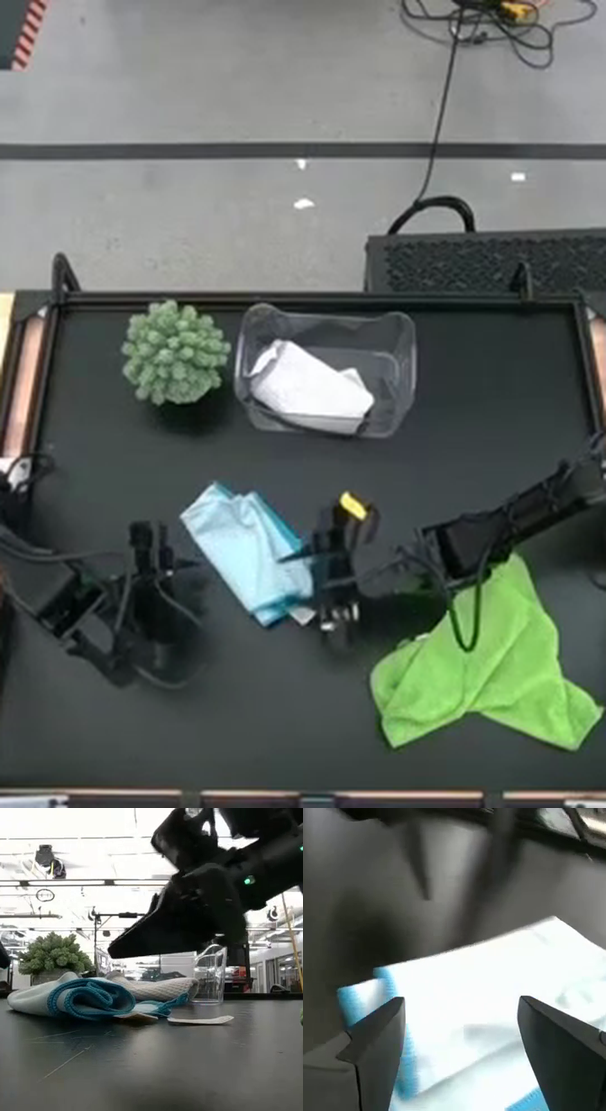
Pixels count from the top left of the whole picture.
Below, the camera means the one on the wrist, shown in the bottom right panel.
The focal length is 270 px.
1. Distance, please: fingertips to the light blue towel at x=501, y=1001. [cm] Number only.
7
